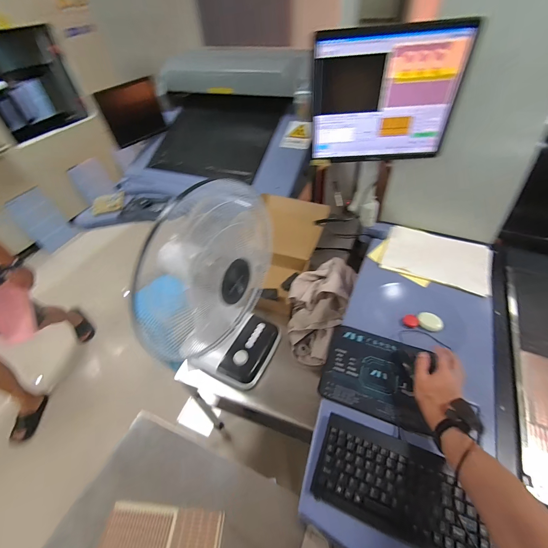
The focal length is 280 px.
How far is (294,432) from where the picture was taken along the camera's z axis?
0.910 m

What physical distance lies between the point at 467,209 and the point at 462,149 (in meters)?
0.199

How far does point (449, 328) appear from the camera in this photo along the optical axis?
0.755 meters

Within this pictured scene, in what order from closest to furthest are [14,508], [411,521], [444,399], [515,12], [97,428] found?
1. [411,521]
2. [444,399]
3. [515,12]
4. [14,508]
5. [97,428]

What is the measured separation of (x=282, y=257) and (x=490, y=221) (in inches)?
29.08

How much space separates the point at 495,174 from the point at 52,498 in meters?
2.569

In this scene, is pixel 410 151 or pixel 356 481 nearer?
pixel 356 481

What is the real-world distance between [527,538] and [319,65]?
904mm

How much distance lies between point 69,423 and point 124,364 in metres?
0.461

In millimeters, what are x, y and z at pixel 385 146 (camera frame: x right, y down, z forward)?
(315, -360, 785)

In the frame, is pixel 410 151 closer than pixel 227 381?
Yes

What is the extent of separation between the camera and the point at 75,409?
69.83 inches

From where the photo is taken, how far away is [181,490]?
0.788 metres

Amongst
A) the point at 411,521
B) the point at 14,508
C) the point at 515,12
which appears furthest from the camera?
the point at 14,508

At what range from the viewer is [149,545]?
2.266 feet

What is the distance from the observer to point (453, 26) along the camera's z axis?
1.991 feet

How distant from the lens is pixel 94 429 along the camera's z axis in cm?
187.5

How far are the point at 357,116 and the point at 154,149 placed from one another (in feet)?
4.778

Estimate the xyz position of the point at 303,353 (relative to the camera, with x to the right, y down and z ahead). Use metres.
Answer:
(0.107, 0.284, 0.996)

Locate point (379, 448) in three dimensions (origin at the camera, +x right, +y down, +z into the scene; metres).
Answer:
(0.208, 0.343, 0.548)

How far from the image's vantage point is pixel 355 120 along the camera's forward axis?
0.755 metres

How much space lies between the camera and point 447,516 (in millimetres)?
473
